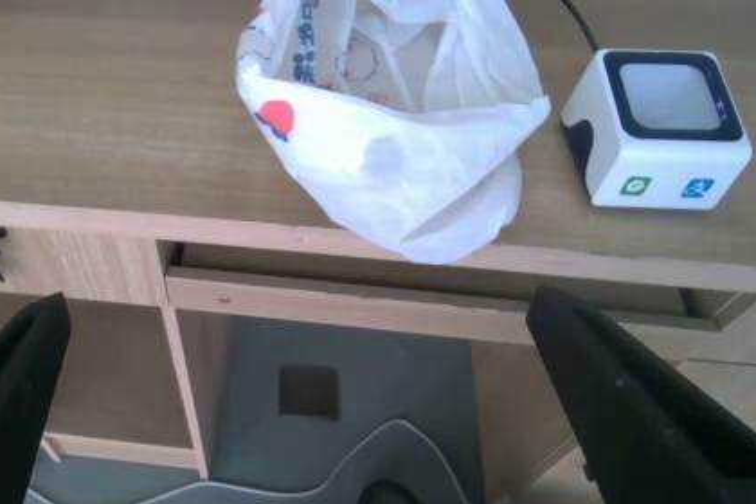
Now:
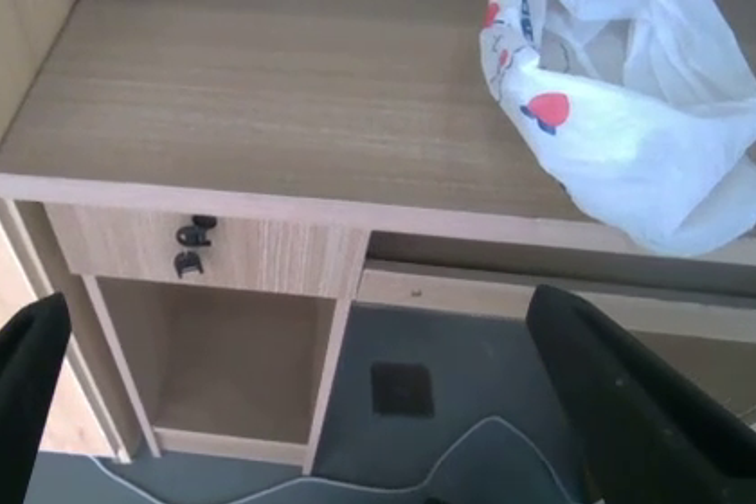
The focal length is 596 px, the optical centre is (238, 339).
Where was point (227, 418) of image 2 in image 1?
[115, 422]
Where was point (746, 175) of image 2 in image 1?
[502, 181]
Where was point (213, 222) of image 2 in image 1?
[2, 231]
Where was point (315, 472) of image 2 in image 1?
[213, 476]
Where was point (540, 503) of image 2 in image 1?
out of view
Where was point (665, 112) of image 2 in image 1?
[387, 119]
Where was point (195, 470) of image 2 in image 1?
[93, 474]
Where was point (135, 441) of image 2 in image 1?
hidden
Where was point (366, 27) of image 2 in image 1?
[182, 33]
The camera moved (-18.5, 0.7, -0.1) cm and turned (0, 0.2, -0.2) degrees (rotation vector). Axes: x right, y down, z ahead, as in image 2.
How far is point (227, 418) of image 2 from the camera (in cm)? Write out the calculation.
In image 1: (115, 422)
Lens distortion: small
With the camera's turn undone = (115, 422) rotated by (0, -0.2, 0.2) degrees = (113, 422)
Parallax in x = 113 - 227 = -114 px
Pixels from centre = 113 - 238 = -125 px
Depth = (focal length × move right - pixels from centre × move ahead) / parallax = (596 × (-18.5) - (-125) × (-0.1)) / (-114) = (-11026 - 12.5) / (-114) = -11038.5 / (-114) = 96.8 cm
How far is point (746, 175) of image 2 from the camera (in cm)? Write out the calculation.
In image 1: (502, 181)
Lens distortion: small
With the camera's turn undone = (502, 181) rotated by (0, -0.2, 0.2) degrees = (500, 182)
Parallax in x = 500 - 746 = -246 px
Pixels from centre = 500 - 238 = 262 px
Depth = (focal length × move right - pixels from centre × move ahead) / parallax = (596 × (-18.5) - 262 × (-0.1)) / (-246) = (-11026 - (-26.2)) / (-246) = -10999.8 / (-246) = 44.7 cm
